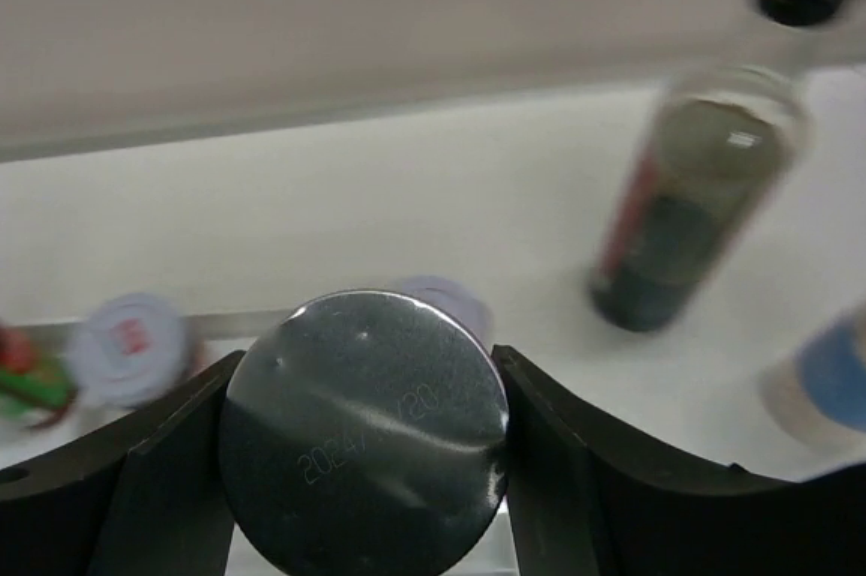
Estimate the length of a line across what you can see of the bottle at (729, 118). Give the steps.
True size ~ 5.7 cm
Endpoints: (680, 83), (790, 163)
Size in the image = sqrt((790 - 680)**2 + (163 - 83)**2) = 136 px
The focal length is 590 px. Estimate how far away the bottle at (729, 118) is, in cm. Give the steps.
Depth = focal length * true size / size in the image = 590 * 5.7 / 136 = 24.7 cm
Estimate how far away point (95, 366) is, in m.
0.31
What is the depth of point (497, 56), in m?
0.50
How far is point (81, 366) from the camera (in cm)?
31.4
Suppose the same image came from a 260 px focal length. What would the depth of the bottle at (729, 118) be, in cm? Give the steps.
Depth = focal length * true size / size in the image = 260 * 5.7 / 136 = 10.9 cm
